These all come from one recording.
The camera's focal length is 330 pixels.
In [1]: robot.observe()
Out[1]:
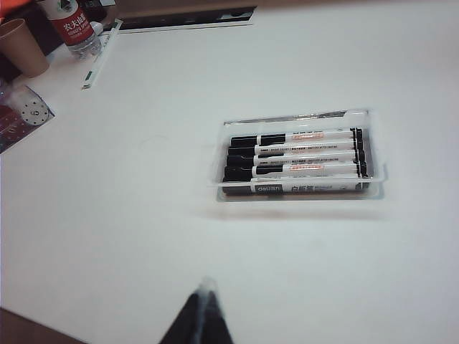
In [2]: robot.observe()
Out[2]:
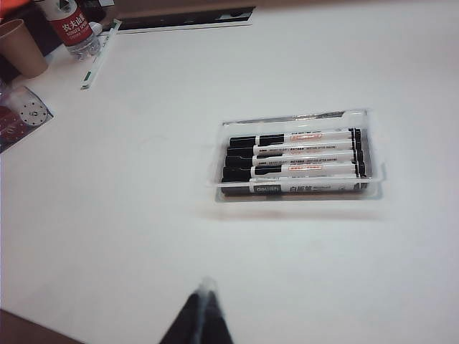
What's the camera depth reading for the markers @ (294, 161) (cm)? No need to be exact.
34 cm

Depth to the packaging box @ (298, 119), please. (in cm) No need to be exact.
37 cm

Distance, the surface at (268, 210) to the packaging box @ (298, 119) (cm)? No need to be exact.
11 cm

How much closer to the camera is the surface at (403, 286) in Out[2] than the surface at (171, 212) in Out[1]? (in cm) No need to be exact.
10 cm

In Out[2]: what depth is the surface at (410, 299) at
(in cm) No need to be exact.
25 cm

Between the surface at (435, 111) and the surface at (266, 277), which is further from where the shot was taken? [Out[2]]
the surface at (435, 111)

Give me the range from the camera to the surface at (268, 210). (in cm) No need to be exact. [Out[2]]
33 cm

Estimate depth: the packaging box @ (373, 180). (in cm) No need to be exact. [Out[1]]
31 cm

